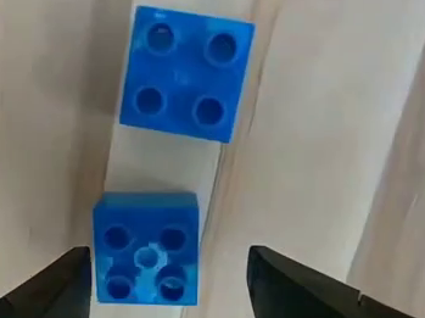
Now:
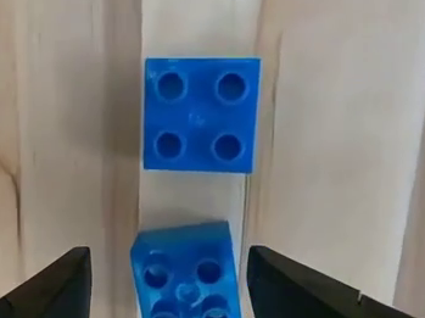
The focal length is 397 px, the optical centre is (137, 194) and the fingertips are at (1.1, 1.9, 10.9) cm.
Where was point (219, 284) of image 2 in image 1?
[180, 253]
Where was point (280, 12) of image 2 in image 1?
out of view
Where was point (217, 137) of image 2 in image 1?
[200, 99]
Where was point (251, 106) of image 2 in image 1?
[239, 72]
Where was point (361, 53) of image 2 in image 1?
[352, 40]
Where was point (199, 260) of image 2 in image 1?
[163, 225]
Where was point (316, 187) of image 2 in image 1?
[288, 167]
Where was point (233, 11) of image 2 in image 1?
out of view
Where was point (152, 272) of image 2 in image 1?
[113, 234]
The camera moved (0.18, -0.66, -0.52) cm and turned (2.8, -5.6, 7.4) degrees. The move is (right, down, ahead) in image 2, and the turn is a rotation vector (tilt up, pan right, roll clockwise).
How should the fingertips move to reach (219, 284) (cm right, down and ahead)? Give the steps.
Match in image 1: (180, 253)
Lens distortion: small
With the camera's turn undone = (180, 253) rotated by (-2.8, 5.6, -7.4) degrees = (229, 265)
Disparity in y = 265 − 284 = -19 px
Pixels from centre = 265 − 194 = 71 px
Depth = (focal length × move down − pixels from centre × move ahead) ÷ disparity = (397 × (-0.66) − 71 × (-0.52)) ÷ (-19) = (-262.02 − (-36.92)) ÷ (-19) = -225.1 ÷ (-19) = 11.8 cm
Right of the camera = (x − centre x) × depth ÷ focal length = (219 − 137) × 11.8 ÷ 397 = 2.4 cm
Down from the camera = (y − centre y) × depth ÷ focal length = (284 − 194) × 11.8 ÷ 397 = 2.7 cm
Offset = (right, down, depth) − fingertips = (2.4, 2.7, 11.8) − (1.1, 1.9, 10.9) = (1.3, 0.8, 0.9) cm
Is that point where the fingertips would close? maybe
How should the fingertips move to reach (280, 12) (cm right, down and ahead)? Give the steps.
Match in image 1: out of view, so can't triangulate
Depth by eye ≈ 11.8 cm
Right of the camera = (x − centre x) × depth ÷ focal length = (280 − 137) × 11.8 ÷ 397 = 4.3 cm
Down from the camera = (y − centre y) × depth ÷ focal length = (12 − 194) × 11.8 ÷ 397 = -5.4 cm
Offset = (right, down, depth) − fingertips = (4.3, -5.4, 11.8) − (1.1, 1.9, 10.9) = (3.2, -7.3, 0.9) cm
Is that point where the fingertips would close? no
